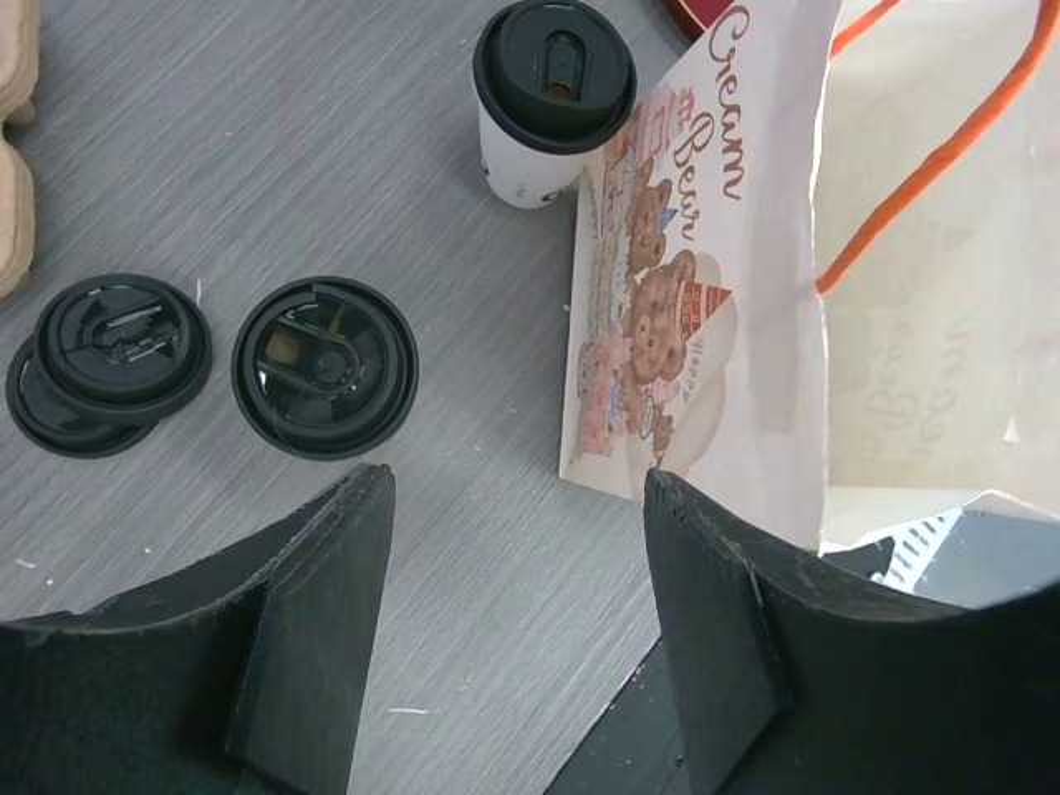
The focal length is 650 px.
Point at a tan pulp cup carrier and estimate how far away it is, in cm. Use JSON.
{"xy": [17, 240], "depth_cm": 35.3}
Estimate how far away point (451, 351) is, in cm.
43.5
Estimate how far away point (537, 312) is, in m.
0.447
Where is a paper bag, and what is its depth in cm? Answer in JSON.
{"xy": [698, 355], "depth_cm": 25.4}
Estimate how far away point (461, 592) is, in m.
0.418
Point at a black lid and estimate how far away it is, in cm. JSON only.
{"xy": [554, 65], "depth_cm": 33.5}
